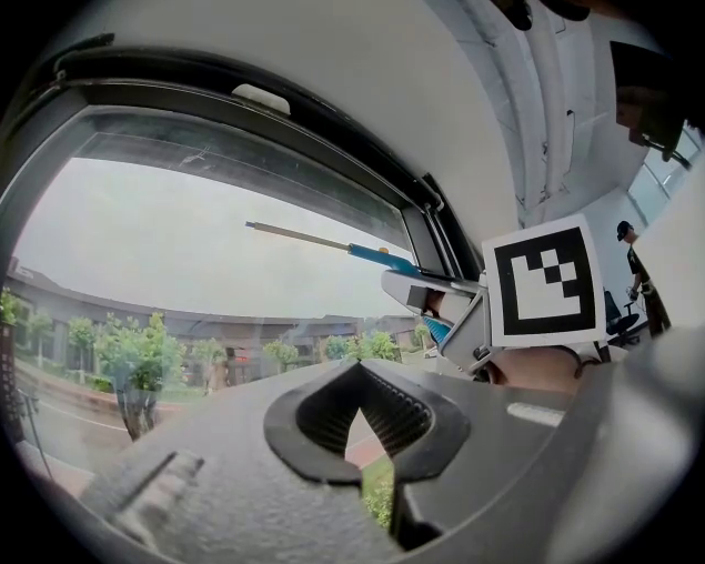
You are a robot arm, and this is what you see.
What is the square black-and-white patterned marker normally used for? It lets a camera identify an object and track its position.
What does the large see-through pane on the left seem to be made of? Clear glass
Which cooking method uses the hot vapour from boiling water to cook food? Steaming
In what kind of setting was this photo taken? Indoors, beside a window
Which one is more distant from the lens: the point at x=403, y=432 or the spot at pixel x=370, y=253? My answer is the spot at pixel x=370, y=253.
How far back from the lens is the point at x=483, y=234 (metres)? A rough figure will do. Estimated at 0.77 m.
